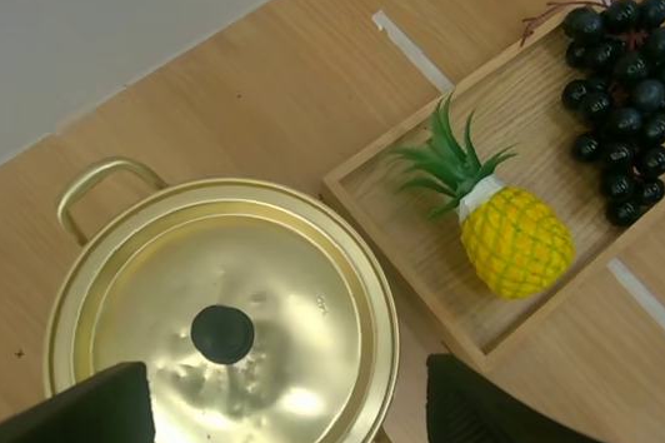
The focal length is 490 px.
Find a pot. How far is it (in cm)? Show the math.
Location: (238, 285)
Edge pixels: (48, 334), (396, 364)
Apparent size = √((396 - 48)² + (364 - 334)²) = 349 px
Real size ≈ 16.9 cm
Depth = focal length × real size / apparent size = 490 × 16.9 / 349 = 23.7 cm
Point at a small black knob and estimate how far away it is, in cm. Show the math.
Location: (224, 332)
Edge pixels: (223, 305), (223, 363)
Apparent size = 363 - 305 = 58 px
Real size ≈ 2.6 cm
Depth = focal length × real size / apparent size = 490 × 2.6 / 58 = 22.0 cm
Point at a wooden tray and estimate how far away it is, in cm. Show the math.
Location: (513, 94)
Edge pixels: (456, 88), (609, 260)
Apparent size = √((609 - 456)² + (260 - 88)²) = 230 px
Real size ≈ 15.7 cm
Depth = focal length × real size / apparent size = 490 × 15.7 / 230 = 33.4 cm
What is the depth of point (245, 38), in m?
0.363
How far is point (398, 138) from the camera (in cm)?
32.8
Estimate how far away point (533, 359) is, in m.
0.324
